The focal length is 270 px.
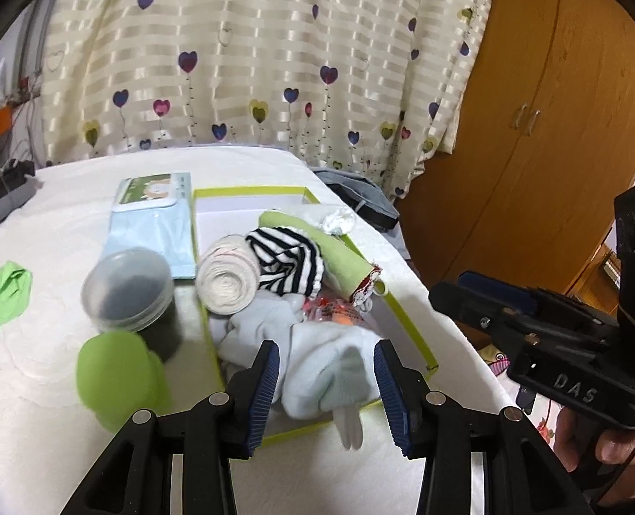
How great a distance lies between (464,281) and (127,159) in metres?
0.58

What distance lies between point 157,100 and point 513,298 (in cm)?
79.5

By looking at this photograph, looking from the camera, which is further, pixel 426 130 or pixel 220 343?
pixel 426 130

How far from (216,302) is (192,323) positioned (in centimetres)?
5.4

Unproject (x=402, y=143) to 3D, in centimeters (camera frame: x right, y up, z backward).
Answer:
(31.2, 43.4, -91.2)

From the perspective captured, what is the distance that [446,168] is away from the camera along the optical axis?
2.997 feet

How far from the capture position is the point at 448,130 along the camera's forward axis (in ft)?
2.79

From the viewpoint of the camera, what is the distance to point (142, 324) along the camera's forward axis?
0.13 metres

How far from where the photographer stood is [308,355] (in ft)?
0.47

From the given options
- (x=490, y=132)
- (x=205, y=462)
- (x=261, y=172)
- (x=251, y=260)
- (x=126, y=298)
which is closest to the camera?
(x=205, y=462)

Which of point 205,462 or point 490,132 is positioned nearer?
point 205,462

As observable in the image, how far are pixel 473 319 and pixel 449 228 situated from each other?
37.19 inches

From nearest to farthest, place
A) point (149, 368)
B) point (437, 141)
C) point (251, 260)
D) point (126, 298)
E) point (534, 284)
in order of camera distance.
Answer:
point (149, 368)
point (126, 298)
point (251, 260)
point (534, 284)
point (437, 141)

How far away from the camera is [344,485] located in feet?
0.42

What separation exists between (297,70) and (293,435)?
0.80 meters

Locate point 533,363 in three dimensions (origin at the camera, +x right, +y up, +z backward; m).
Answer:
(0.083, -0.039, -0.072)

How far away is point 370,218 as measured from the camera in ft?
2.30

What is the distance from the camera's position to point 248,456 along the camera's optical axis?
0.197 feet

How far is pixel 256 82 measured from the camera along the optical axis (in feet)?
2.04

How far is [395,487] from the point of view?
12.7 cm

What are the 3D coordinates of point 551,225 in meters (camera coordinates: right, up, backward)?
(0.707, 0.115, -0.584)

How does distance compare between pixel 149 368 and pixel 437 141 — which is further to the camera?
pixel 437 141
